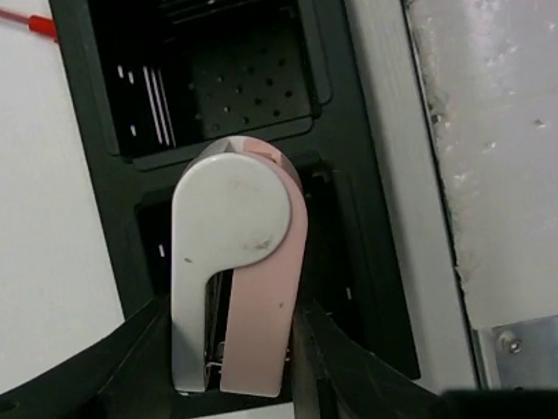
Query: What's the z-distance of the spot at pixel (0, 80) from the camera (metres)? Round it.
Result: 0.34 m, roughly.
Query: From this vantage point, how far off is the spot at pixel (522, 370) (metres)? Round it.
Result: The spot at pixel (522, 370) sits about 0.30 m away.
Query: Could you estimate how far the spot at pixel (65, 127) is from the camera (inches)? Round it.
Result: That's 13 in.
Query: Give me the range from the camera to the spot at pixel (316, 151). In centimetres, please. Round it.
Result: About 20 cm from the camera.
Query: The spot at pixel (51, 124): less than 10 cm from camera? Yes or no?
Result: No
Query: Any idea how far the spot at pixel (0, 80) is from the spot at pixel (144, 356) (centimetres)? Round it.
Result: About 30 cm.
